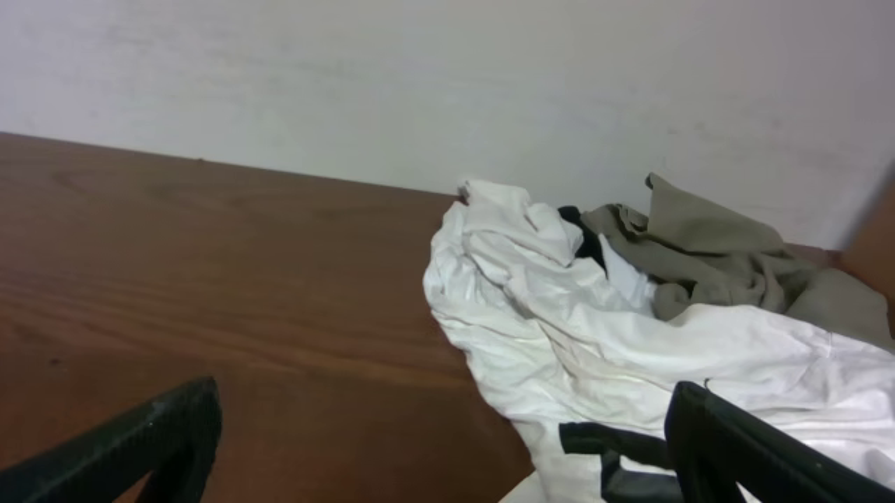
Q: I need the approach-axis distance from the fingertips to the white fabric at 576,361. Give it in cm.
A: 18.7
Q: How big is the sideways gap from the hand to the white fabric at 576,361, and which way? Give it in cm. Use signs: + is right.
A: +9.3
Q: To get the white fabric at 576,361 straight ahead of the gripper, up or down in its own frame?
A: down
